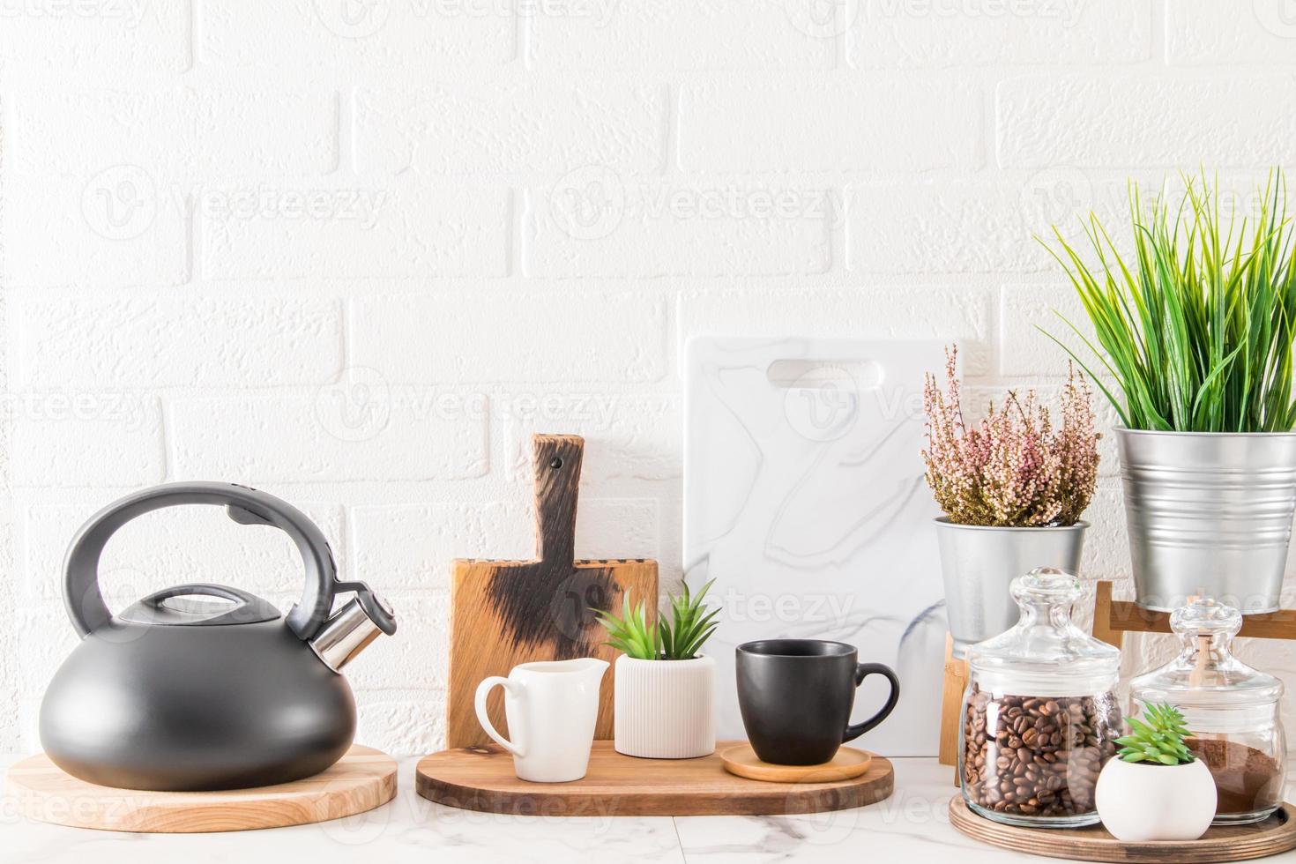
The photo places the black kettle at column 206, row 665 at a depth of 1.3 m.
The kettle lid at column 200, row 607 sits 1.3 m from the camera.
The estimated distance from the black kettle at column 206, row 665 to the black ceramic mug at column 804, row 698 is 0.4 m.
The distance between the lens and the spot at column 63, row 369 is 1.5 m.
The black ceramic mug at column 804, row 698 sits 1.3 m from the camera.
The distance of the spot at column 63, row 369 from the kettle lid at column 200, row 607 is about 0.3 m.
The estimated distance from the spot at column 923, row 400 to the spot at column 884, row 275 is 0.1 m.
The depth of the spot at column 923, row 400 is 1.5 m.
